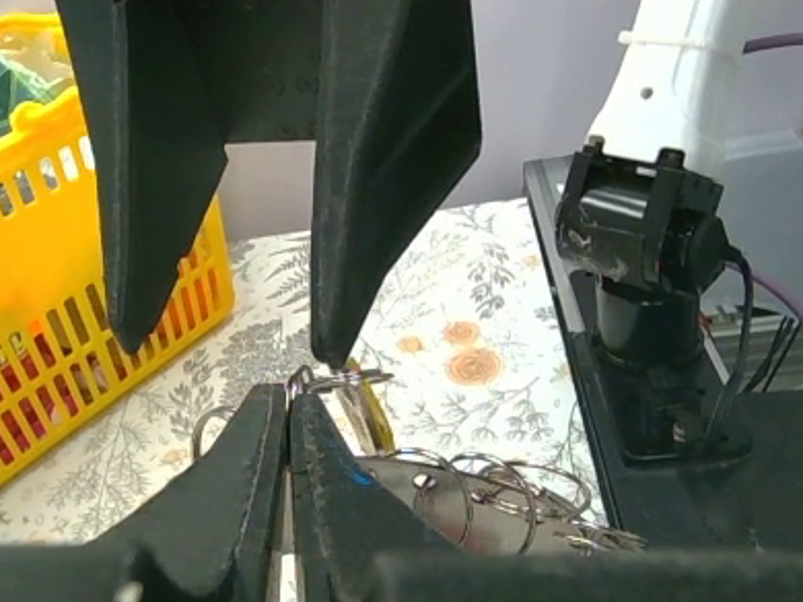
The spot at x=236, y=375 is 0.00 m above the table.
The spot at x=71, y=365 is 0.06 m above the table.
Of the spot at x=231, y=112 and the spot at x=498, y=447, the spot at x=498, y=447 is lower.
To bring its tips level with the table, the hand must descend 0.28 m.
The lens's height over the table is 0.38 m.
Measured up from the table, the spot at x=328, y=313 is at 0.29 m.
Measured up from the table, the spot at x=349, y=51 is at 0.33 m.
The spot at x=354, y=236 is 0.30 m above the table.
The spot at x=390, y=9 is 0.34 m above the table.
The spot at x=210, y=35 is 0.33 m above the table.
